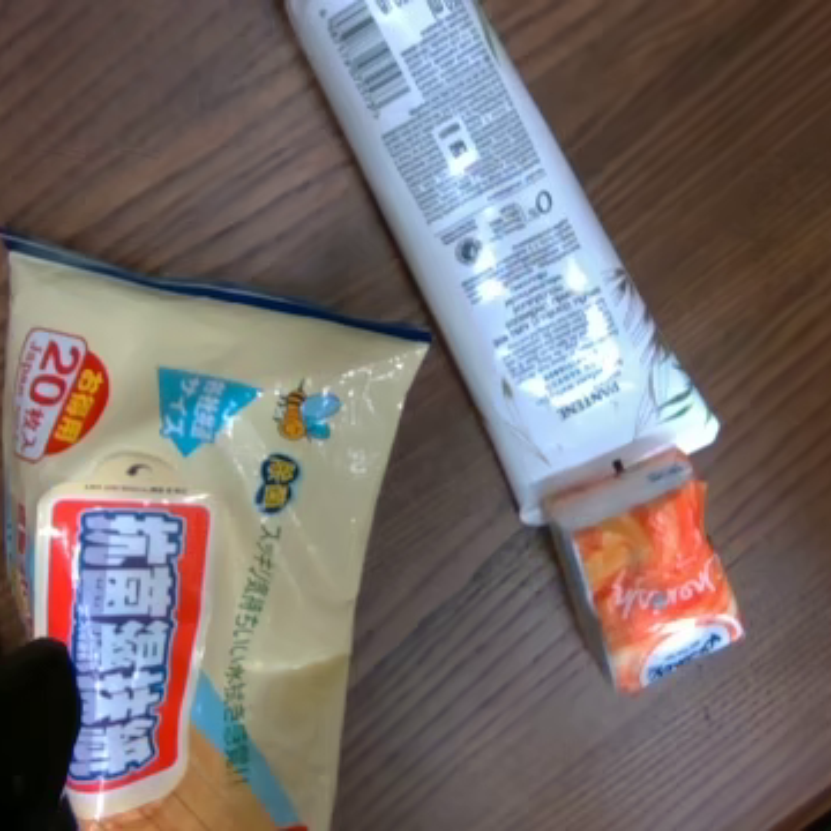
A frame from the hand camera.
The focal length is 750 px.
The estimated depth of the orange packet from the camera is 24 centimeters.
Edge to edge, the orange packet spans 5 centimeters.
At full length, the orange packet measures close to 7 centimeters.
